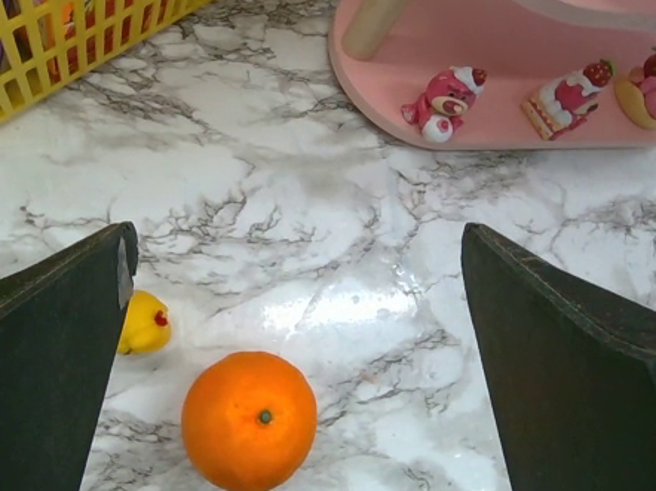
To back off from the small yellow duck toy at (147, 330), should the gripper head right or left in the camera's view?

Right.

From the viewpoint of someone facing the lens, which side is the orange ball on when compared to the red toy at (451, 92), right or left?

Right.

If the wrist camera were remounted upside down, on which side of the gripper would the small yellow duck toy at (147, 330) show up in its photos, left or right?

Right.

In the camera image, is it false that the red toy at (451, 92) isn't on the orange ball's left?

No.

Trimming the picture strip by strip from its top, does the orange ball survive longer than the small yellow duck toy at (147, 330)?

Yes.

Treated as a south-up map, would the small yellow duck toy at (147, 330) lie to the north of the orange ball?

No.

